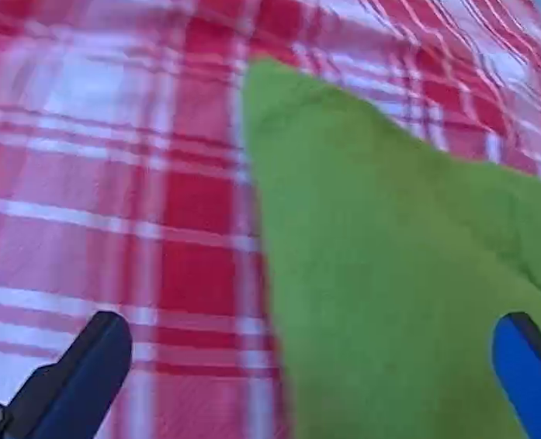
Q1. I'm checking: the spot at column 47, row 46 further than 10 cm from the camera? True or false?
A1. true

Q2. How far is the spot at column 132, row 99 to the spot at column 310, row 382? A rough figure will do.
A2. approx 16 cm

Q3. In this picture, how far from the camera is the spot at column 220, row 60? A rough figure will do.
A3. That's 28 cm.

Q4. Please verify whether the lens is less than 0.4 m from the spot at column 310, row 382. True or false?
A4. true

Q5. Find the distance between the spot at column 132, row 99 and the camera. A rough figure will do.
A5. 23 cm, roughly.

